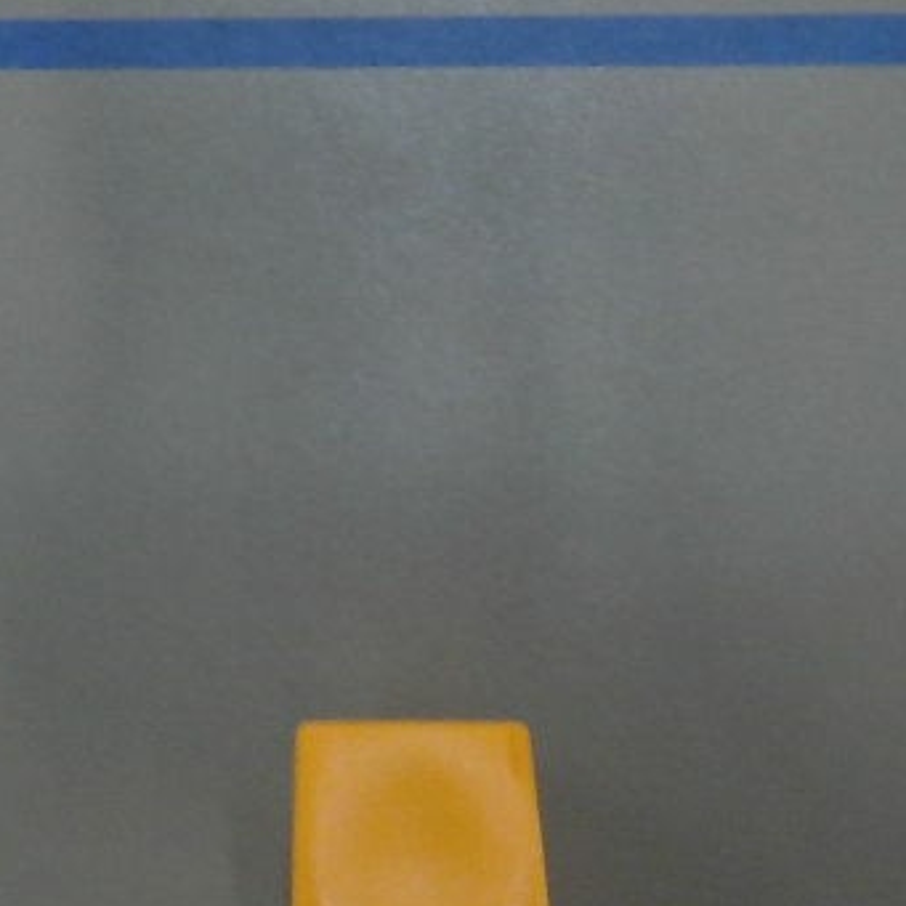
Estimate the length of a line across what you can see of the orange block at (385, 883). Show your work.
True size ≈ 3.1 cm
Edge pixels: (293, 883), (545, 883)
Size in pixels = 545 - 293 = 252 px
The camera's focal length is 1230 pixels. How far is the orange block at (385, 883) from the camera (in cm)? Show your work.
Distance = focal length · true size / size in pixels = 1230 · 3.1 / 252 = 15.1 cm
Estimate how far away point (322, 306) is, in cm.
20.8
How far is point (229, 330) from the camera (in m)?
0.208
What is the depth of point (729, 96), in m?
0.214
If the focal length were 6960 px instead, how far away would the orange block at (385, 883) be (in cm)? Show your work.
Distance = focal length · true size / size in pixels = 6960 · 3.1 / 252 = 85.6 cm
